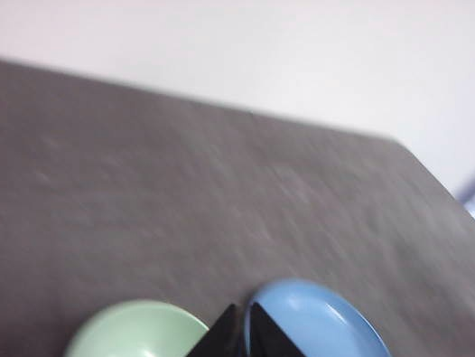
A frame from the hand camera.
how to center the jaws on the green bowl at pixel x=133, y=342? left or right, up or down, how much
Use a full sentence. In the plane normal to the approach direction, the tool must move to align with the green bowl at pixel x=133, y=342 by 104 mm to the left and 171 mm down.
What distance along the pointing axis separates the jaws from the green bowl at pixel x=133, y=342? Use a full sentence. The gripper's remaining advance to be level with the green bowl at pixel x=133, y=342 is 210 mm.
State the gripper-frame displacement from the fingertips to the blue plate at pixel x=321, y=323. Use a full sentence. The gripper-frame move from the fingertips to the blue plate at pixel x=321, y=323 is 96 mm to the right, 237 mm down and 336 mm forward.
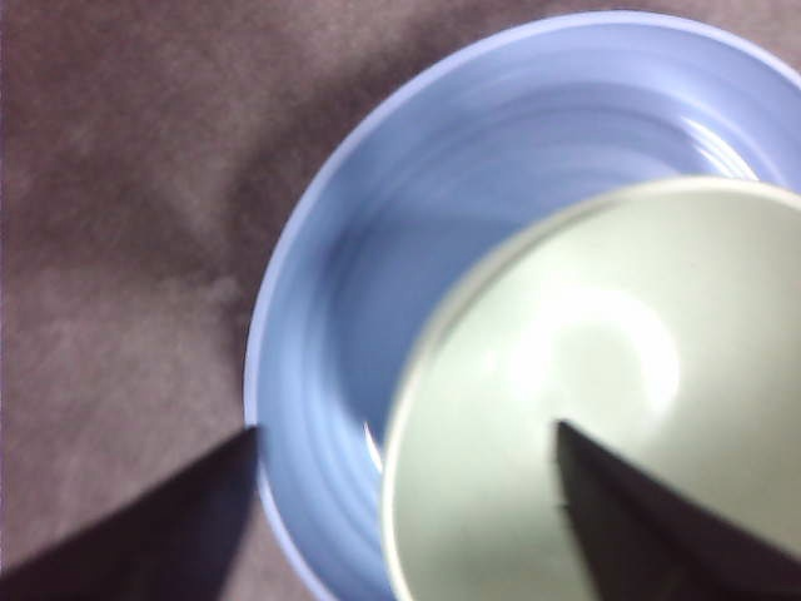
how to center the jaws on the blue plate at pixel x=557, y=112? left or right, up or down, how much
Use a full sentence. In the plane normal to the approach direction, the tool must move to align with the blue plate at pixel x=557, y=112 by 41 mm to the right and 65 mm up.
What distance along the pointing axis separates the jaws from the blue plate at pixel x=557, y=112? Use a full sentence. The gripper's remaining advance to be level with the blue plate at pixel x=557, y=112 is 66 mm.
